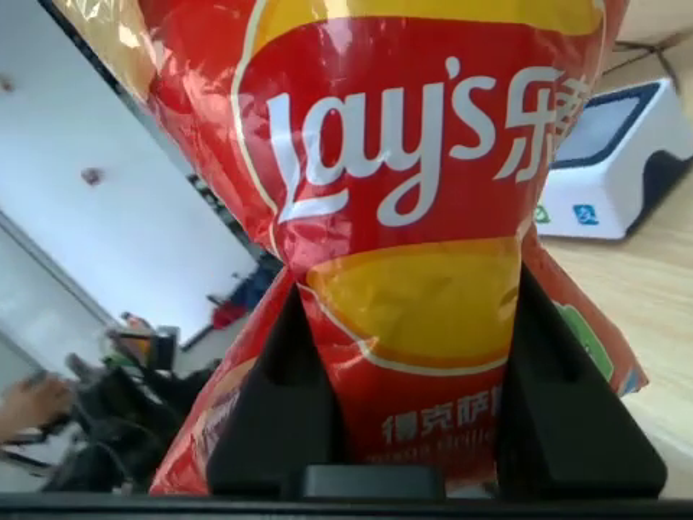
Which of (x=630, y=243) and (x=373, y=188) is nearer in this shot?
(x=373, y=188)

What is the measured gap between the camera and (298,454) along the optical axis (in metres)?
0.068

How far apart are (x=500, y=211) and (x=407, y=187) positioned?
15mm

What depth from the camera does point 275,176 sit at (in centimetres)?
7.1

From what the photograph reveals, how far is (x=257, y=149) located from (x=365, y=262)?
23 millimetres

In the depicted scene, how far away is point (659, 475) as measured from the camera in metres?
0.061

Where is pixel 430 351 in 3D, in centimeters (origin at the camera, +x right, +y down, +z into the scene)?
(1.3, 1.4, 7.3)

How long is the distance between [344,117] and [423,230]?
1.9cm

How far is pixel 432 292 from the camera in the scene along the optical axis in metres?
0.070

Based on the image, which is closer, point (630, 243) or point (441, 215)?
point (441, 215)

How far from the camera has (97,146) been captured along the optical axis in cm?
317.2

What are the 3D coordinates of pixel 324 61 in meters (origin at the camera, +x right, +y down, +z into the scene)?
(-0.003, -0.026, 0.062)

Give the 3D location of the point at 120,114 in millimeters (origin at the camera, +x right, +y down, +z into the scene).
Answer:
(-1479, -954, 3203)

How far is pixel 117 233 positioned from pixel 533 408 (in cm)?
360.5

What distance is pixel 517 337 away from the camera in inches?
3.39

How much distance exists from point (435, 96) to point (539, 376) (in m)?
0.050

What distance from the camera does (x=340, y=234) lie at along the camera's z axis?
6.9 centimetres

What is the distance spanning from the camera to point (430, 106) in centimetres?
6.3

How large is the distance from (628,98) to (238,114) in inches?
15.53

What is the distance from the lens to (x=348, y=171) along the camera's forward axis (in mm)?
66

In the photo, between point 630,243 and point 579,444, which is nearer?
point 579,444
